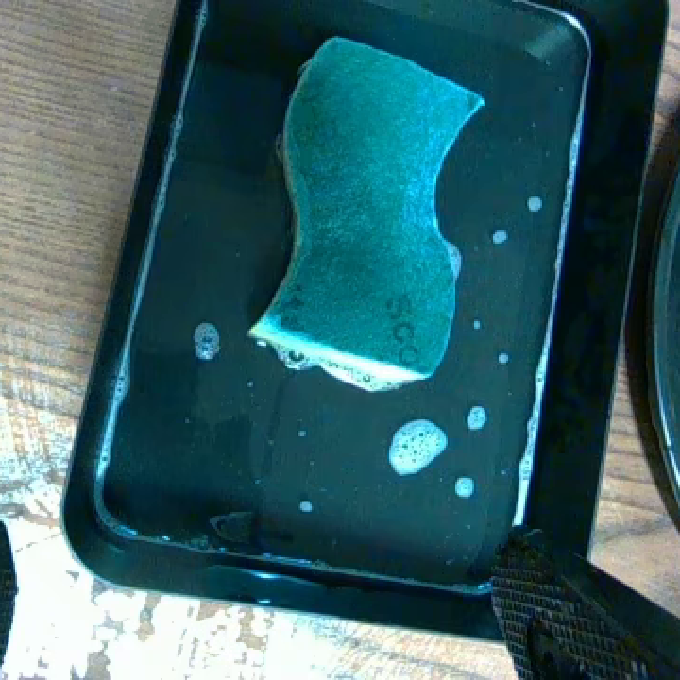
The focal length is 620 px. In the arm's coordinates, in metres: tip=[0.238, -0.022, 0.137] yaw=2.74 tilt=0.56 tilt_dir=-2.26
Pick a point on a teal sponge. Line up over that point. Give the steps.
Teal sponge: at (371, 218)
Spot straight below the gripper: (188, 460)
Gap right in the picture ≈ 0.063 m
Gap up in the picture ≈ 0.090 m
Picture right, in the arm's axes = (cos(yaw), sin(yaw)) = (cos(2.74), sin(2.74)) = (-0.920, 0.391)
Picture up, in the arm's axes = (-sin(yaw), cos(yaw)) = (-0.391, -0.920)
Move = gap right × picture right + gap up × picture up = 0.063 × (-0.920, 0.391) + 0.090 × (-0.391, -0.920) = (-0.093, -0.058) m
New position = tip + move = (0.238, -0.022) + (-0.093, -0.058) = (0.145, -0.080) m
Distance to move = √((-0.093)² + (-0.058)²) = 0.110 m
Lined up to begin with (within 0.02 m)? 0.110 ≥ 0.02, so no
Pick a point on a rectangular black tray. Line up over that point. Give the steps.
Rectangular black tray: at (140, 380)
Spot straight below the gripper: (188, 460)
Gap right in the picture ≈ -0.018 m
Gap up in the picture ≈ 0.030 m
Picture right, in the arm's axes = (cos(yaw), sin(yaw)) = (cos(2.74), sin(2.74)) = (-0.920, 0.391)
Picture up, in the arm's axes = (-sin(yaw), cos(yaw)) = (-0.391, -0.920)
Move = gap right × picture right + gap up × picture up = -0.018 × (-0.920, 0.391) + 0.030 × (-0.391, -0.920) = (0.005, -0.035) m
New position = tip + move = (0.238, -0.022) + (0.005, -0.035) = (0.243, -0.057) m
Distance to move = √(0.005² + (-0.035)²) = 0.035 m
Lined up to begin with (within 0.02 m)? 0.035 ≥ 0.02, so no
